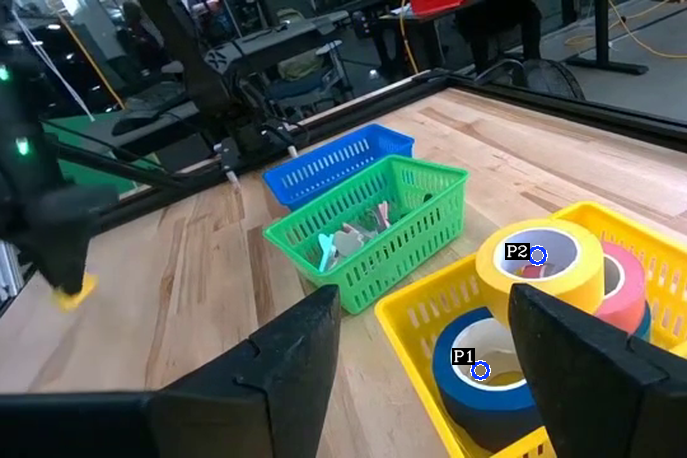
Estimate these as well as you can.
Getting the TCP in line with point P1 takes 0.034 m to the right and 0.085 m down.
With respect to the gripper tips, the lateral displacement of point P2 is 0.069 m to the right.
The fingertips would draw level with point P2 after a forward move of 0.112 m.
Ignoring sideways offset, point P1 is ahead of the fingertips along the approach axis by 0.075 m.
